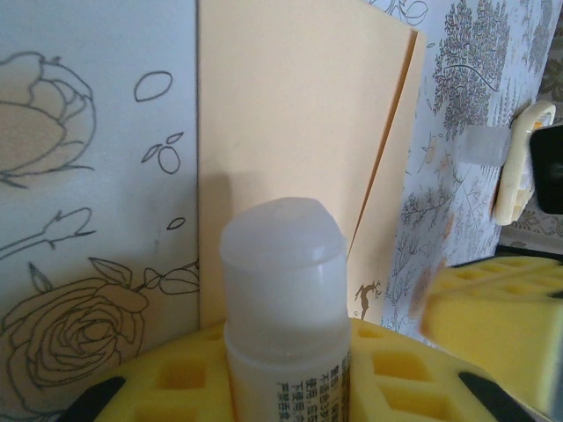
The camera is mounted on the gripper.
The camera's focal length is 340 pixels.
> Let me know the depth of pixel <143, 217>. Answer in a sentence.
Pixel <143, 217> is at a depth of 67 mm.
> camera-to-pixel <404, 45> minus camera-to-pixel <69, 326>? Answer in a sentence.
The offset in depth of pixel <404, 45> relative to pixel <69, 326> is 70 mm.
> Guess how far pixel <543, 194> is from the lens. Answer in a sentence.
Measured from the camera, pixel <543, 194> is 160 mm away.
> How much farther than pixel <451, 316> is pixel <425, 120> from the camera? Answer in a sentence.
Subtracting the depth of pixel <451, 316> from that of pixel <425, 120> gives 53 mm.
> Give me the range from the camera to pixel <125, 267>. Answer in a sentence.
From the look of it, pixel <125, 267> is 66 mm from the camera.
> In three-dimensional space, how far apart are pixel <69, 326> and pixel <125, 267>? Answer in a sentence.
The distance from pixel <69, 326> to pixel <125, 267> is 13 mm.
> What distance separates pixel <425, 120> from pixel <451, 316>? Answer in a sentence.
The direct distance between pixel <425, 120> and pixel <451, 316> works out to 97 mm.
